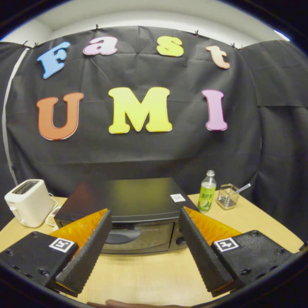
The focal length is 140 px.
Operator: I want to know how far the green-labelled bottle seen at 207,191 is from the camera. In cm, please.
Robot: Roughly 48.4 cm.
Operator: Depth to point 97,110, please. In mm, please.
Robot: Roughly 702 mm.
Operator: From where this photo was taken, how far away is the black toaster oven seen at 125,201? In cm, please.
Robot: Roughly 31.9 cm.
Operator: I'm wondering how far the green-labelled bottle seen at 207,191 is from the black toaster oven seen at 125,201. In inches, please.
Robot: Roughly 12.5 in.
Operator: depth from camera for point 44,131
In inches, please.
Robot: Roughly 24.9 in.
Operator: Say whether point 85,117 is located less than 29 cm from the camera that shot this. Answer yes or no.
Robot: No.
